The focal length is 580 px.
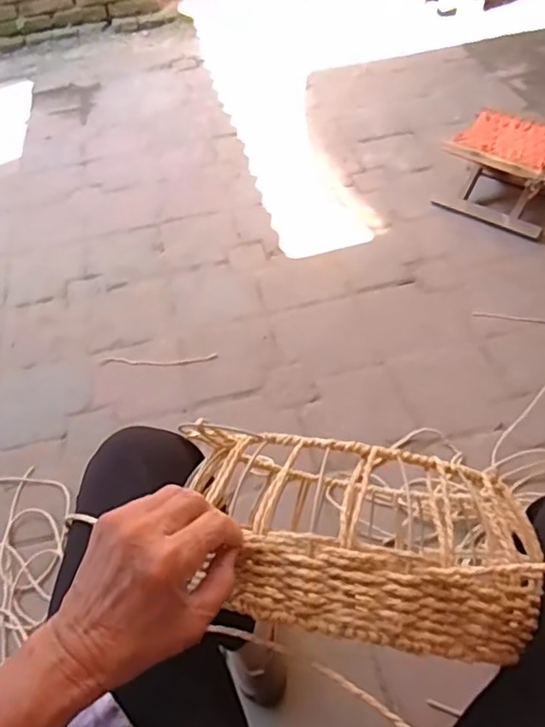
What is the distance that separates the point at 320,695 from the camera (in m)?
0.86

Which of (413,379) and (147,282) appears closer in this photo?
(413,379)

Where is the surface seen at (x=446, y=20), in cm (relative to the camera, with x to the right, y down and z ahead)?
(77.1, -151.3, 245.4)

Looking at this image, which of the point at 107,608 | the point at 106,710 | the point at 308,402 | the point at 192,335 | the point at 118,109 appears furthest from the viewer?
the point at 118,109

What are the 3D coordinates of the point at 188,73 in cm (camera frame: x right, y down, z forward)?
(-34.3, -119.8, 226.6)

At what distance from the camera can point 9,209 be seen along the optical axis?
1647mm

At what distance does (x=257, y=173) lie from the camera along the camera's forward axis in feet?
5.67

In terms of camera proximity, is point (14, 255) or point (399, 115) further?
point (399, 115)

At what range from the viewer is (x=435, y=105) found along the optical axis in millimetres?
1931

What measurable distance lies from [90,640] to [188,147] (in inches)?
68.97

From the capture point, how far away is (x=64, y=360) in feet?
4.16

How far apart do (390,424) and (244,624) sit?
19.39 inches

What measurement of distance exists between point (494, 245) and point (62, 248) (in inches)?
43.65

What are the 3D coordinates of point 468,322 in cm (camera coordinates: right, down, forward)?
(42.3, -9.3, 127.1)

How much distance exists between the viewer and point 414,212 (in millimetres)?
1539

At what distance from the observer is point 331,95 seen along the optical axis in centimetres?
202.3

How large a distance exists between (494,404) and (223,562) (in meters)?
0.90

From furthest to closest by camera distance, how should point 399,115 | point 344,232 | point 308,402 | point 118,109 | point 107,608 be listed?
point 118,109 → point 399,115 → point 344,232 → point 308,402 → point 107,608

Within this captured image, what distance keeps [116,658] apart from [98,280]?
122.6cm

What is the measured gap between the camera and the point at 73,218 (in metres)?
1.57

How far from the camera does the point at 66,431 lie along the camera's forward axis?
1155mm

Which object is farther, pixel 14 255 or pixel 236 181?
pixel 236 181

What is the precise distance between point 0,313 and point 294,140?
3.525ft
